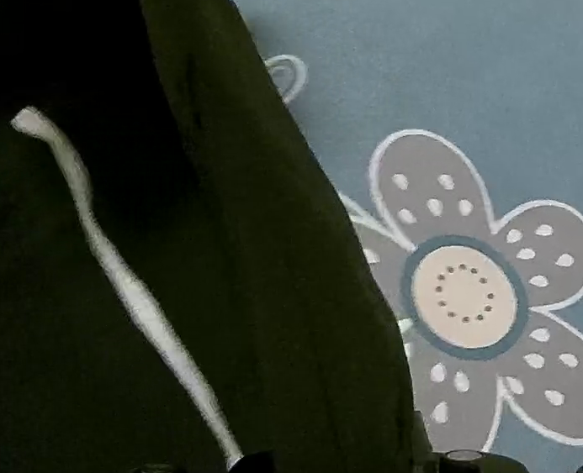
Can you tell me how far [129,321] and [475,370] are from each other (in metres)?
0.14

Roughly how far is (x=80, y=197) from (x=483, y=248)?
0.19m

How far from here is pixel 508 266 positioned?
26.7cm

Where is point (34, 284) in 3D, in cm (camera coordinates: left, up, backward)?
(11.5, -1.9, -26.3)

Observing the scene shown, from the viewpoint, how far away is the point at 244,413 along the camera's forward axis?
23.9cm

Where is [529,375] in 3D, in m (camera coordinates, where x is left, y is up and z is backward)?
(-0.098, -0.057, -0.243)

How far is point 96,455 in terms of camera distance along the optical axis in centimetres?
22.9

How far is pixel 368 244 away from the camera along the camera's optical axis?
0.27m

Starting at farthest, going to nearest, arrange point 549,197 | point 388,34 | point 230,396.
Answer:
point 388,34 > point 549,197 > point 230,396

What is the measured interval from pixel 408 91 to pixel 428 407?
6.40 inches

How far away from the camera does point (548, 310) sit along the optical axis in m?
0.26

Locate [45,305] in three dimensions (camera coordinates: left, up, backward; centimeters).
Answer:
(10.8, -2.8, -25.9)

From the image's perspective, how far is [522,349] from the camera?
9.80 inches

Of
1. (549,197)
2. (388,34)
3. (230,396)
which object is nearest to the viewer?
(230,396)

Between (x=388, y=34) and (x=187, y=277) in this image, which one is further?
(x=388, y=34)

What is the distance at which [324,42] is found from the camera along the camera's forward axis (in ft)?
1.08

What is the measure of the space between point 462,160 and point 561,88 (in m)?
0.08

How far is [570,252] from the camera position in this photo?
0.888ft

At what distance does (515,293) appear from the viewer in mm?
261

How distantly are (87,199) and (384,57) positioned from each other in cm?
16.8

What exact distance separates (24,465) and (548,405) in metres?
0.22

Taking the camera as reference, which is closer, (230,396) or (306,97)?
(230,396)
